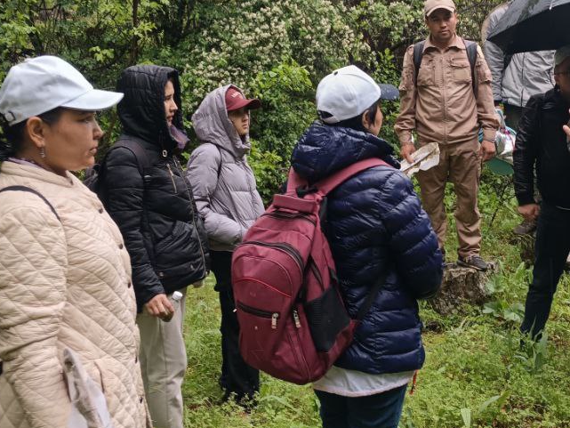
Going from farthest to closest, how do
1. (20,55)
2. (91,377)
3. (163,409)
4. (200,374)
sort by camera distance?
(20,55), (200,374), (163,409), (91,377)

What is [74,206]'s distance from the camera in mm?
2170

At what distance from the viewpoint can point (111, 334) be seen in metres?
2.25

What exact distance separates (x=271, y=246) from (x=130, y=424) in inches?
28.0

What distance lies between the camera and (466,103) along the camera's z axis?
5600 millimetres

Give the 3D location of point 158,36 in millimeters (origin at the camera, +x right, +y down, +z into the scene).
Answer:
(-1597, -2280, 8889)

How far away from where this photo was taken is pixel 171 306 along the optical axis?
11.7 feet

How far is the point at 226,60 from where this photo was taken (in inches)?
327

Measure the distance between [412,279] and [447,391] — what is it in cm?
203

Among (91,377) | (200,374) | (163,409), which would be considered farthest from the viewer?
(200,374)

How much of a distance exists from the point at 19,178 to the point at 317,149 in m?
1.01

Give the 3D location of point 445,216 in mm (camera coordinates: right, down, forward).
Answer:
(1475, 27, 6186)

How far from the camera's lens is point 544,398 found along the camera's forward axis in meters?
4.22

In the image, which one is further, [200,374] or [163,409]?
[200,374]

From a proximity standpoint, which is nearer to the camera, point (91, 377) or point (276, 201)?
point (91, 377)

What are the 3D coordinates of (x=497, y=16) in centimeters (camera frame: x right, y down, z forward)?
(214, -199, 655)

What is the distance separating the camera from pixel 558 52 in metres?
4.23

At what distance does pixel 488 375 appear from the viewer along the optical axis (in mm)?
4629

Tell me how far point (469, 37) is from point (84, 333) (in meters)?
9.03

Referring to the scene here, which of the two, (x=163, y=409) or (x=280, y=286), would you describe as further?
(x=163, y=409)

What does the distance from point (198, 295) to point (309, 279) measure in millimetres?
5040

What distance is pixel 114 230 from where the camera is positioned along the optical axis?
236cm

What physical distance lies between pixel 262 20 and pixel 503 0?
3.88 meters
